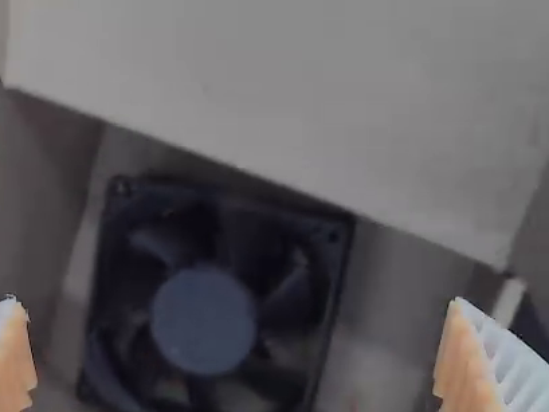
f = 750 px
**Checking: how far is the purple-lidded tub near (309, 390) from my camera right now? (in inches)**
I don't see a purple-lidded tub.

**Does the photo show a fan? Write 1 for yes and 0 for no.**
1

